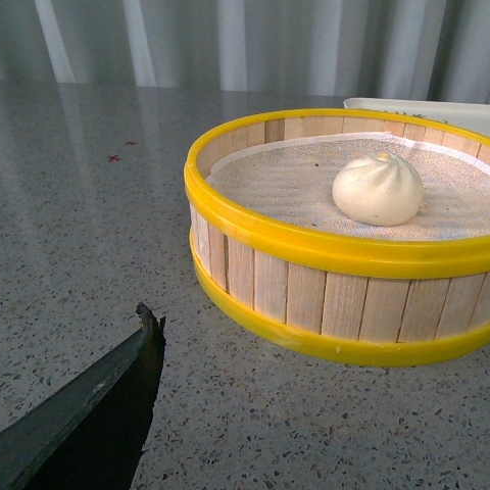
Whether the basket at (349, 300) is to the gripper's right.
yes
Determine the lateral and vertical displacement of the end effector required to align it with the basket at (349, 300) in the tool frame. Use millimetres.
Right by 16 millimetres, down by 38 millimetres.
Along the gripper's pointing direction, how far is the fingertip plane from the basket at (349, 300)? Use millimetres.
About 65 millimetres.
